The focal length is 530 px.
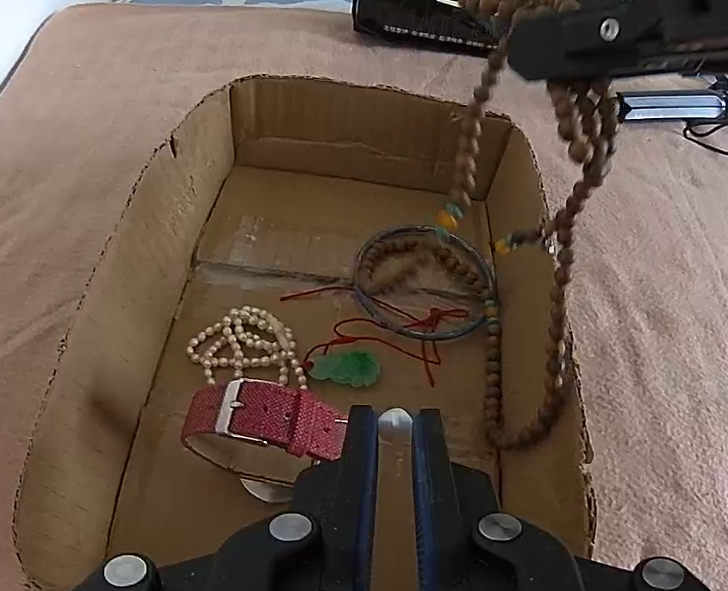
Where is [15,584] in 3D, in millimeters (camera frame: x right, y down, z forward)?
(-144, 117, 158)

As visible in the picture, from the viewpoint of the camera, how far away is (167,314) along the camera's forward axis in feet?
0.77

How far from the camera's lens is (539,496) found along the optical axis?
17.3 centimetres

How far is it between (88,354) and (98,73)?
293 millimetres

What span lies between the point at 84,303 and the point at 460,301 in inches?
6.78

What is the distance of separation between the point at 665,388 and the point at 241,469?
0.21 m

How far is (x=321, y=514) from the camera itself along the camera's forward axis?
0.280 feet

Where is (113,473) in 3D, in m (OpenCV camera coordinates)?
(-0.099, 0.070, 0.184)

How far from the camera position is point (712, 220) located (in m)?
0.34

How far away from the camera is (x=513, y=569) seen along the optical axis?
6.8 centimetres

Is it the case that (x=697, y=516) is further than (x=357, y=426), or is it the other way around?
(x=697, y=516)

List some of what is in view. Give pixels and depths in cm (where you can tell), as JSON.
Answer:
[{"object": "pearls", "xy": [241, 343], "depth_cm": 23.5}, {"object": "beads", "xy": [561, 296], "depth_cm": 19.1}, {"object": "pink watch", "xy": [260, 422], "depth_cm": 15.4}, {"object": "box", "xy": [129, 296], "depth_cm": 20.3}, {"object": "blue bangle", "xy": [423, 287]}, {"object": "green pendant", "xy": [351, 366], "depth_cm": 23.1}]

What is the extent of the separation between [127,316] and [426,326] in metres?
0.14

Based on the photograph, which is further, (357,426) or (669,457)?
(669,457)

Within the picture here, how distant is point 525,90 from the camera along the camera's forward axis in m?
0.40

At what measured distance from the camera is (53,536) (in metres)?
0.14

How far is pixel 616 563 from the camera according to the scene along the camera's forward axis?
190 millimetres
